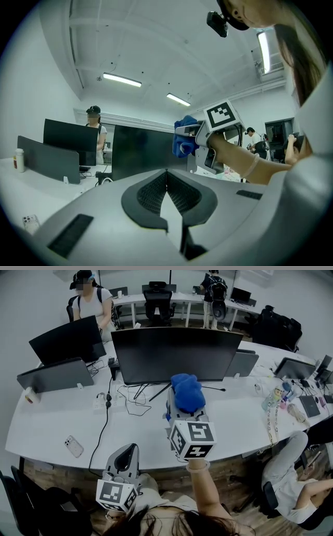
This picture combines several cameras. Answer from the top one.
Check the photo: how much farther is the surface at (139, 114) than the surface at (160, 74)?
A) 166 cm
B) 110 cm
Answer: B) 110 cm
Need to know the nearer one: the surface at (121, 66) or the surface at (207, 95).
A) the surface at (207, 95)
B) the surface at (121, 66)
Answer: B) the surface at (121, 66)
Camera distance of the surface at (140, 116)?
A) 522 cm
B) 232 cm
C) 348 cm
D) 154 cm
Answer: C) 348 cm
Quick one: depth of the surface at (180, 139)?
A) 47 cm
B) 24 cm
Answer: B) 24 cm
